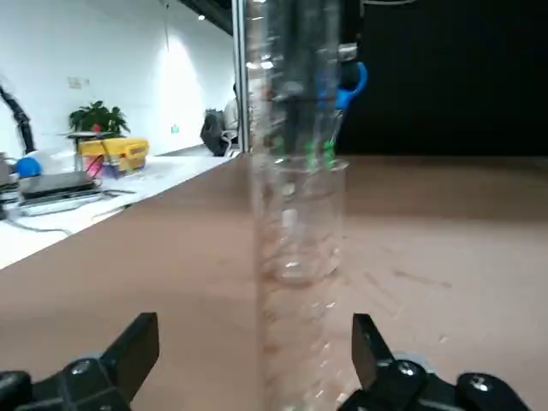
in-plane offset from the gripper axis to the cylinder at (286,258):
2 cm right, then 4 cm down.
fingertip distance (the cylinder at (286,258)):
25 cm.
